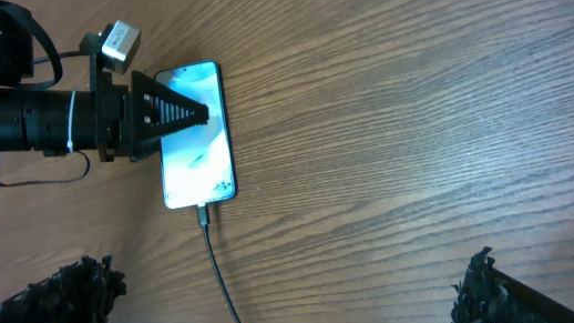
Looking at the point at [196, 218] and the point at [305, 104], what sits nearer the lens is the point at [305, 104].
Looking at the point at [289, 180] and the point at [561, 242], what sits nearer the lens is the point at [561, 242].
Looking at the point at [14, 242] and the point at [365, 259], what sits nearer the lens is the point at [365, 259].
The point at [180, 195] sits 38.4 cm from the camera.
